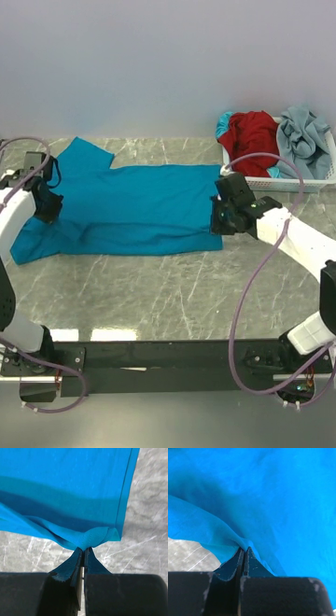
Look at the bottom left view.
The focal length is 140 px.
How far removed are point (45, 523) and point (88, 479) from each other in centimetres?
10.0

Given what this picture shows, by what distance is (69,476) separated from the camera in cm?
21.7

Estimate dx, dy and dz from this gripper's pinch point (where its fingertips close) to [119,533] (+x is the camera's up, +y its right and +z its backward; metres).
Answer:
(0.016, 0.057, -0.072)

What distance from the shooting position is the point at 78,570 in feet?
0.275

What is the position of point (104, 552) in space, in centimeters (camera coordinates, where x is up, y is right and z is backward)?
(-3.5, 3.6, -24.0)

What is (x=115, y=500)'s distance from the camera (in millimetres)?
208

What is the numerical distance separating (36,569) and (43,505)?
0.456 feet

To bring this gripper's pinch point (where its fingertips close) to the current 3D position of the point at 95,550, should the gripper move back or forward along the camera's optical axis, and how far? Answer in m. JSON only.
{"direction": "forward", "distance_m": 0.093}

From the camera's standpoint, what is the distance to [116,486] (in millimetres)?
203

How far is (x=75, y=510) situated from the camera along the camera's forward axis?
229mm

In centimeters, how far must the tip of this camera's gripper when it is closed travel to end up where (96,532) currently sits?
2.5

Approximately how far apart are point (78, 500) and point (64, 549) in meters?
0.097

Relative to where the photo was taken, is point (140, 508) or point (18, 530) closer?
point (140, 508)

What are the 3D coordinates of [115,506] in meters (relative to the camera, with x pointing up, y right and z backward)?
(0.040, 0.049, -0.211)

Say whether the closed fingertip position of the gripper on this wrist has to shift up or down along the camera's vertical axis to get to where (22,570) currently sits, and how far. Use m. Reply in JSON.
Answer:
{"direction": "down", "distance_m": 0.067}

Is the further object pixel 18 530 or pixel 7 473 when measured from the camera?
pixel 18 530

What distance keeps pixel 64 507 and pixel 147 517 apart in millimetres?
133

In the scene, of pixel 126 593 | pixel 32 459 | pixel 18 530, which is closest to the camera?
pixel 126 593

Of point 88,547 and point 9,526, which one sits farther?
point 9,526

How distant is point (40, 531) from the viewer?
24.1 cm

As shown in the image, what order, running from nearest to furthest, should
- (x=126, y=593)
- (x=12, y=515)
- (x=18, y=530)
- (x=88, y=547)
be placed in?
(x=126, y=593)
(x=88, y=547)
(x=12, y=515)
(x=18, y=530)

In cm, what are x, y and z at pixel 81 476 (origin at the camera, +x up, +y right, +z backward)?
(8.6, -0.5, -21.2)

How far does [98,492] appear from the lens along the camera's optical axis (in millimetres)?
212

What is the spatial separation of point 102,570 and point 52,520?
180 millimetres

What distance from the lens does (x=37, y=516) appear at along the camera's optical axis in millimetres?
246

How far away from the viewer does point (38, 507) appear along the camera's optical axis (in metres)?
0.243

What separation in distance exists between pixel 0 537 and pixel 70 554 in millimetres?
157
